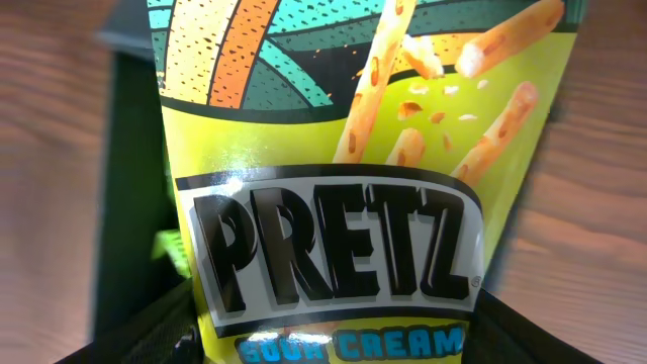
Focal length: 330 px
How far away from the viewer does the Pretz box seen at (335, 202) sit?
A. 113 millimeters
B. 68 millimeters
B
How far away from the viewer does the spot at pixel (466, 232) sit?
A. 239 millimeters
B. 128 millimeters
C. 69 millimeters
C
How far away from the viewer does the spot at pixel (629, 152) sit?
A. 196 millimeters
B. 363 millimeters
A
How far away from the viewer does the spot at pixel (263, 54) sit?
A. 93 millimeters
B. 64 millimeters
B
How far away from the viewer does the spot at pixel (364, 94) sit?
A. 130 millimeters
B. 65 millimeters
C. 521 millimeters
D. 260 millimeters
B
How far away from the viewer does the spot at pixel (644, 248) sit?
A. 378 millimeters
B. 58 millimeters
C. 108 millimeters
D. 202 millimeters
D
